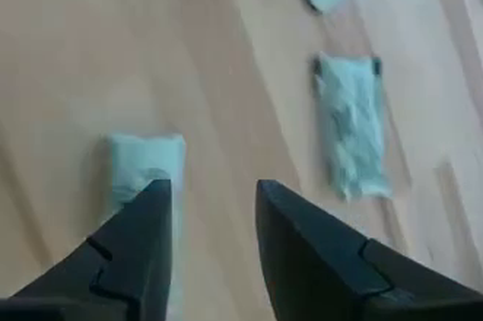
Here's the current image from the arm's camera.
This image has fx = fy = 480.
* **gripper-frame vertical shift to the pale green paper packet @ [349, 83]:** Up 5 mm
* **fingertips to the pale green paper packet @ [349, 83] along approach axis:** 85 mm
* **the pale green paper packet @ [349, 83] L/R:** Right
